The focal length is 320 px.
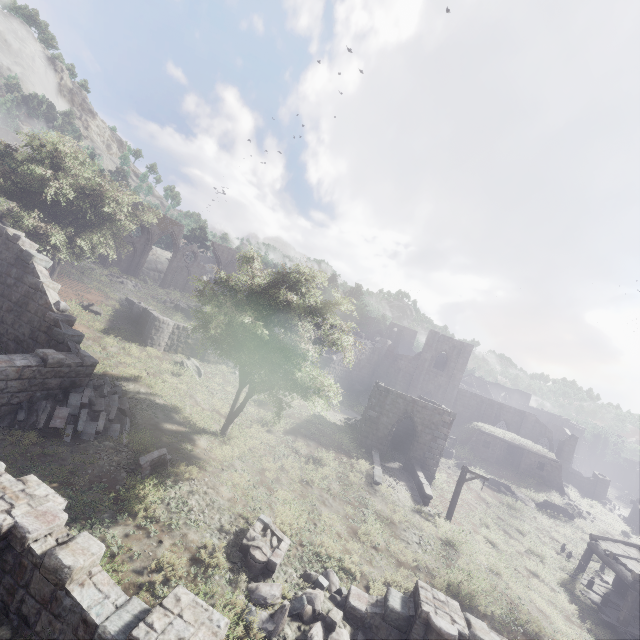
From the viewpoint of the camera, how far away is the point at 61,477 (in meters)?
9.90

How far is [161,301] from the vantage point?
37.3 metres

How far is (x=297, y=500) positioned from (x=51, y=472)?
9287 millimetres

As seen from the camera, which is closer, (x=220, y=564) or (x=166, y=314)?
(x=220, y=564)

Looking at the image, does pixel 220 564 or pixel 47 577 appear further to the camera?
pixel 220 564

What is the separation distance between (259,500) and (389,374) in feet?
111

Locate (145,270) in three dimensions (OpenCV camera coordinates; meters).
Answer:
(-30.96, -8.78, 56.78)

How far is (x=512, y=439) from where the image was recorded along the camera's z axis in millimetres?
34781

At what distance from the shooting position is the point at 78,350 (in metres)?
13.1

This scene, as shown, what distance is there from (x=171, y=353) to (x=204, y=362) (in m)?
2.71

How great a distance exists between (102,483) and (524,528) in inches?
1069

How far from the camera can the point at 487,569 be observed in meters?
15.0

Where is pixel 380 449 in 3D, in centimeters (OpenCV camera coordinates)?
(453, 971, 2398)

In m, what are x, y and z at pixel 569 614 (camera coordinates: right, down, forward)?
(12.23, 14.44, 15.69)

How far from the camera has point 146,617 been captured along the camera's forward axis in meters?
5.72

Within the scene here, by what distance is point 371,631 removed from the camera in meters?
9.19

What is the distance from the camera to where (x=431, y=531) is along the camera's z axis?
51.3ft

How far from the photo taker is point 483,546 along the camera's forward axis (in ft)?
59.6

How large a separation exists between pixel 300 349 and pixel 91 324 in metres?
17.2

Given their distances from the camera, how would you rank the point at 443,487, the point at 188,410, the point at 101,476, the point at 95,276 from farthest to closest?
the point at 95,276 > the point at 443,487 > the point at 188,410 > the point at 101,476

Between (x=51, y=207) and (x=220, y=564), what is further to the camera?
(x=51, y=207)

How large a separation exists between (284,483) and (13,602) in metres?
10.3

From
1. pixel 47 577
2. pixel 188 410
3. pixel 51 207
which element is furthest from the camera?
pixel 51 207
